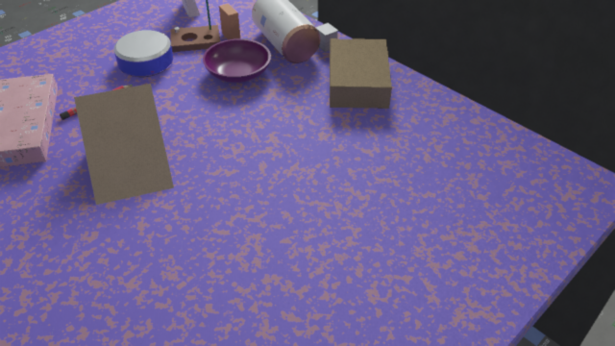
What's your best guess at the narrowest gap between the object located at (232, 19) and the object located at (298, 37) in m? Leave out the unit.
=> 0.026
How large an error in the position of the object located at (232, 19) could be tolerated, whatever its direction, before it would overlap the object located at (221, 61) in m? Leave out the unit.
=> 0.031
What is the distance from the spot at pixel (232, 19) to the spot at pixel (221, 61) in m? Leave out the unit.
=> 0.075
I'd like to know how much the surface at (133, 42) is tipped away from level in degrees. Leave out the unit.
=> 0
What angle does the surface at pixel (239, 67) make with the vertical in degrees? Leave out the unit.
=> 90
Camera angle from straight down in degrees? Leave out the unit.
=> 46
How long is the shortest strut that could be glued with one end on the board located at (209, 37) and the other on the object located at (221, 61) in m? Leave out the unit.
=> 0.028
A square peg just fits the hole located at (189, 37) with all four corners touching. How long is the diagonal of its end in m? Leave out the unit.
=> 0.027
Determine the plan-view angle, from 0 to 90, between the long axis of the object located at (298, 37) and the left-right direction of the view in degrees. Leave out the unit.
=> 62
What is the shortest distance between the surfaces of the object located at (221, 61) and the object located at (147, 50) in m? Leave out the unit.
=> 0.055
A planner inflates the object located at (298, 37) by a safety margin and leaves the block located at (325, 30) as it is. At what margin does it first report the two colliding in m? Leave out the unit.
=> 0.010
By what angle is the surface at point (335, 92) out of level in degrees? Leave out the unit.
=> 90
